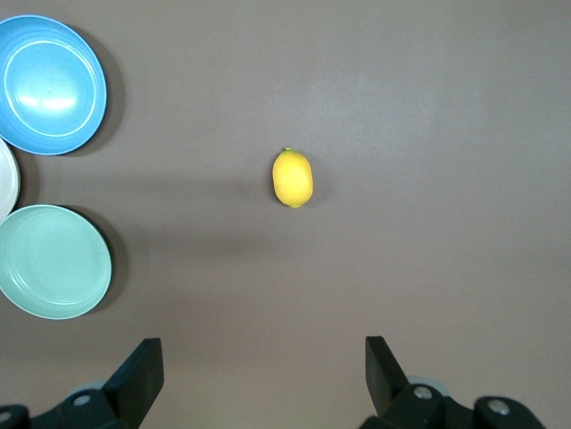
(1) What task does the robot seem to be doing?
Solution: Possibly picking up the lemon
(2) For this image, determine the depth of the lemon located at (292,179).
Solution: 50.1 cm.
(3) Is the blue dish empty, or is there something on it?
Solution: The blue dish is empty.
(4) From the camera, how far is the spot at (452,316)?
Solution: 59.8 cm.
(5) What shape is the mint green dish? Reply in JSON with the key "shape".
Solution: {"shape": "round"}
